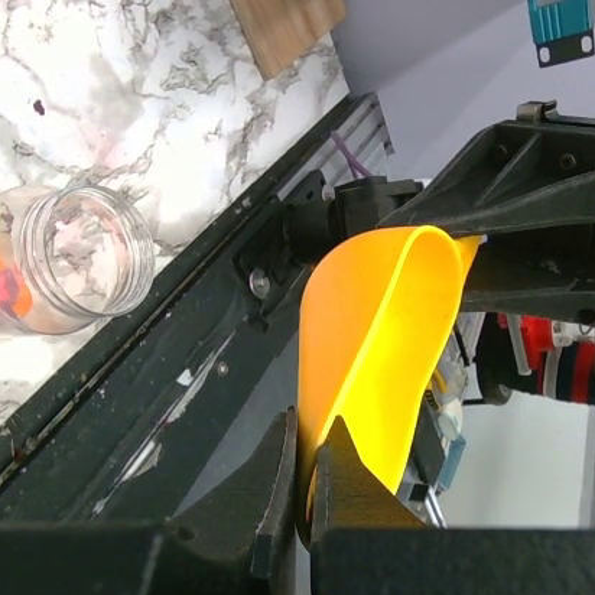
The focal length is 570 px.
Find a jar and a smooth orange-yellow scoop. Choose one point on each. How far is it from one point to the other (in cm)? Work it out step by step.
Jar: pixel (33, 259), depth ≈ 23.9 cm
Smooth orange-yellow scoop: pixel (373, 270), depth ≈ 16.2 cm
Gap in the image plane ≈ 14.1 cm
Depth gap = 23.9 - 16.2 = 7.7 cm
Total distance = √(gap in the image plane² + depth gap²) = √(14.1² + 7.7²) = 16.1 cm
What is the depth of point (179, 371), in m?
0.47
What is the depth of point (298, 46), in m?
0.62
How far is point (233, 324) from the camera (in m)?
0.53
